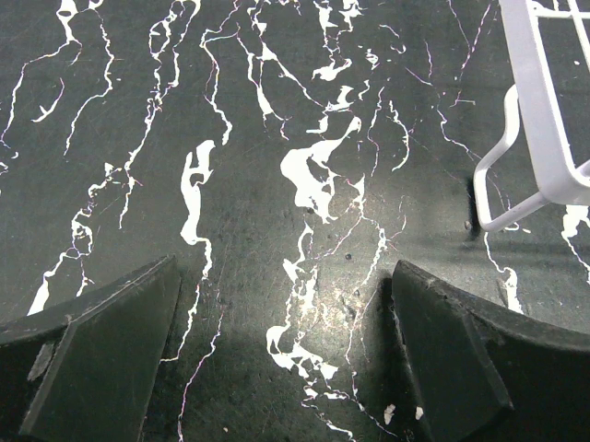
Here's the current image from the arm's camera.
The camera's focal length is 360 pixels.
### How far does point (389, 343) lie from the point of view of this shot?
14.6 cm.

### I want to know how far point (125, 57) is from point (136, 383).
16.5 cm.

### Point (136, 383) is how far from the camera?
11.0 cm.

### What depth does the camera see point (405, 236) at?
16.2 cm.

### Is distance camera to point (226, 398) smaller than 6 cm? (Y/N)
N.

